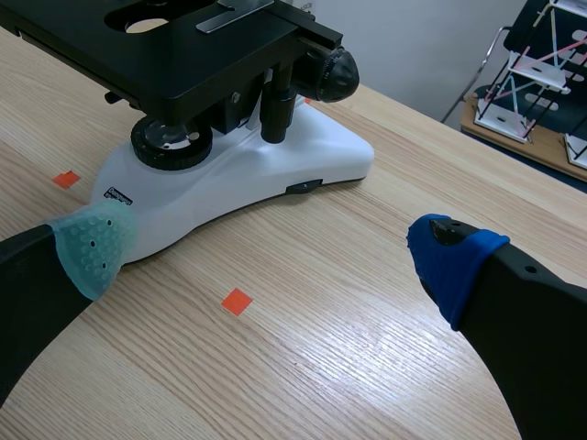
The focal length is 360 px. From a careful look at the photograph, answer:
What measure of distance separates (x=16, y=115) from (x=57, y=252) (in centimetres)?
41.8

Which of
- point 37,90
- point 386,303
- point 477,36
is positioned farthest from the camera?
point 477,36

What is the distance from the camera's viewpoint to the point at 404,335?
313 millimetres

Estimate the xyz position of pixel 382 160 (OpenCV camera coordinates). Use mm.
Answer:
(104, -71, 448)

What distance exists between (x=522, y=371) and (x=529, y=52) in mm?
1205

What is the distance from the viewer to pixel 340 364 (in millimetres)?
290

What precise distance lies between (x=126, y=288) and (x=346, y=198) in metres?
0.24

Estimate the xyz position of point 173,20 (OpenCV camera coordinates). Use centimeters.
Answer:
(-7.3, -11.6, 20.8)

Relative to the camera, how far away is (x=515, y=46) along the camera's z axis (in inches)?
39.82

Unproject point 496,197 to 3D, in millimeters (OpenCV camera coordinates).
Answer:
(246, -26, 444)

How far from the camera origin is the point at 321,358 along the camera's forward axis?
29.0 cm

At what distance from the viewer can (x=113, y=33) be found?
189 mm

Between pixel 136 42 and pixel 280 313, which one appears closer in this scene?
pixel 136 42

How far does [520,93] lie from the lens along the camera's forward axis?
1067 millimetres

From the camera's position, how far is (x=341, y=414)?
0.27 metres

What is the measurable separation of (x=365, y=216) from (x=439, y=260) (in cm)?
29.0

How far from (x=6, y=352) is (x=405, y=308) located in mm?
305

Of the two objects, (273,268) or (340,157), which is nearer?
(273,268)

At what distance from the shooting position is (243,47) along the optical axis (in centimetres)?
20.4

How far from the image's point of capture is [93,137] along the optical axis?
1.288 ft

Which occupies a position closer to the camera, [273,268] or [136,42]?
[136,42]

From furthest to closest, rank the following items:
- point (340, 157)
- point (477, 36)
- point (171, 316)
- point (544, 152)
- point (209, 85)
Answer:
point (477, 36) → point (544, 152) → point (340, 157) → point (171, 316) → point (209, 85)

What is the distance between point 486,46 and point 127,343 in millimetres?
1390
